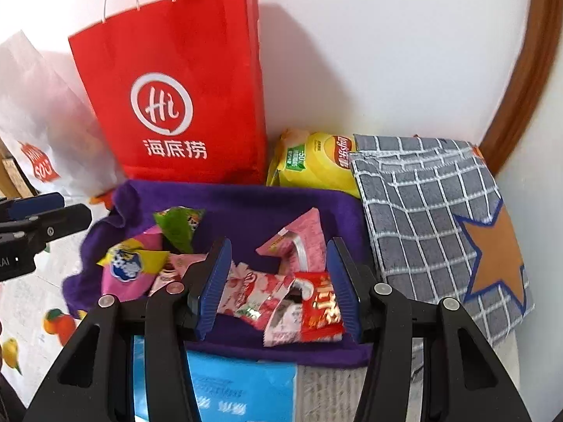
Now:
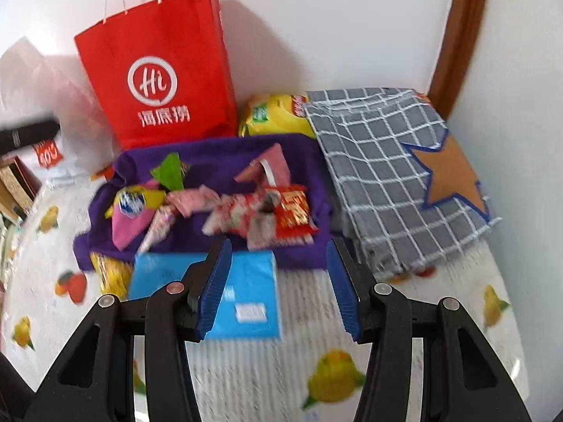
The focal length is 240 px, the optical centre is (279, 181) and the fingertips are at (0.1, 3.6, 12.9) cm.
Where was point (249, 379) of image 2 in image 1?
out of view
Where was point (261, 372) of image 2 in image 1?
out of view
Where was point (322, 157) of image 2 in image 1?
[367, 234]
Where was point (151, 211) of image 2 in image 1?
[149, 275]
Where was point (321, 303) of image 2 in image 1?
[339, 404]
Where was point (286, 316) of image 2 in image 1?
[298, 413]
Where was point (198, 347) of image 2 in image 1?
out of view
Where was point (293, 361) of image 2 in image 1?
out of view
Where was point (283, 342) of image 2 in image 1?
out of view
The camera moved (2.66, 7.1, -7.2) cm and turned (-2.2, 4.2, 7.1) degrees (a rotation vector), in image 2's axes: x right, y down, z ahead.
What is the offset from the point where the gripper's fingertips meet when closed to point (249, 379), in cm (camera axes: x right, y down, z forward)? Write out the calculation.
Match in image 1: out of view, so can't triangulate
Depth ~ 18.3 cm
Right of the camera ~ -3.1 cm
Down from the camera ~ 20.4 cm
From the fingertips = (right, down, depth) - fingertips = (-3.1, 20.4, 18.3) - (0.1, 3.6, 12.9) = (-3.2, 16.8, 5.4) cm
Between the fingers? no
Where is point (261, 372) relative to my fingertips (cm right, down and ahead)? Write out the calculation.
Match in image 1: out of view, so can't triangulate
Depth ~ 18.9 cm
Right of the camera ~ -1.9 cm
Down from the camera ~ 19.7 cm
From the fingertips = (right, down, depth) - fingertips = (-1.9, 19.7, 18.9) - (0.1, 3.6, 12.9) = (-2.0, 16.1, 6.0) cm
Between the fingers? no
